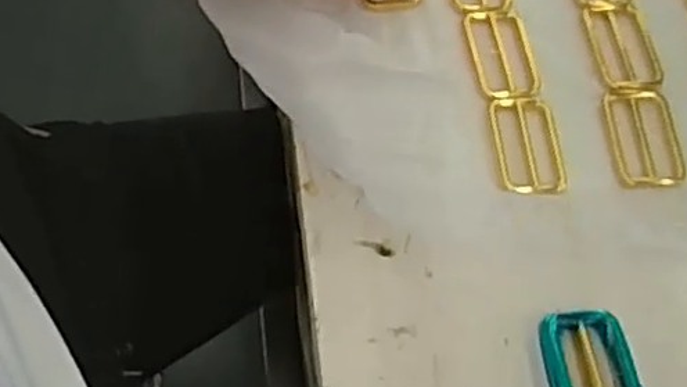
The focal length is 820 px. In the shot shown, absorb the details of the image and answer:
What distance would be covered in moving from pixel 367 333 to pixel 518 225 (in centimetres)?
8.6

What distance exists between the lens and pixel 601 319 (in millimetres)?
377

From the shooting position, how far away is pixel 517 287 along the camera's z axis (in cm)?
38.6

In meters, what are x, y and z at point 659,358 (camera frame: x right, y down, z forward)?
(0.132, 0.070, 0.384)

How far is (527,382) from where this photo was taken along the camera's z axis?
373 mm

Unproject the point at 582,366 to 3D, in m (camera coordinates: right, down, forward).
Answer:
(0.097, 0.072, 0.372)

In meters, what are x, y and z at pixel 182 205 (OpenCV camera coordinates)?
(-0.105, 0.008, 0.524)

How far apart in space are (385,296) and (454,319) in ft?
0.103

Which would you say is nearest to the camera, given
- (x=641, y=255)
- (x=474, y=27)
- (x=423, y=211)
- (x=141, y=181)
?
(x=423, y=211)

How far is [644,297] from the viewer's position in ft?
1.275

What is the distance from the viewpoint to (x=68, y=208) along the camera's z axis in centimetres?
48.3

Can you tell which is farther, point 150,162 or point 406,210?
point 150,162

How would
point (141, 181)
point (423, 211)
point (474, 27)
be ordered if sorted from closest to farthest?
point (423, 211)
point (474, 27)
point (141, 181)

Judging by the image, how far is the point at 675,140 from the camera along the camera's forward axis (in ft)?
1.395

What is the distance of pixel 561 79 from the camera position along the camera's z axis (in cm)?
43.5

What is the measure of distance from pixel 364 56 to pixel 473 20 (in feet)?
0.409

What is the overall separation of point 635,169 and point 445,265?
10.4 centimetres

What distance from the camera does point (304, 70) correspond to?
343 mm

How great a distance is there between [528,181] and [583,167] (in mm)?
30

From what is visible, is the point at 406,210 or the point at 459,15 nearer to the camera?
the point at 406,210

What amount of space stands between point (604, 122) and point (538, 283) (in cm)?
9.4

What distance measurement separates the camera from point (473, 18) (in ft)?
1.438

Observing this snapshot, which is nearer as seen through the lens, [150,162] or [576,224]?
[576,224]
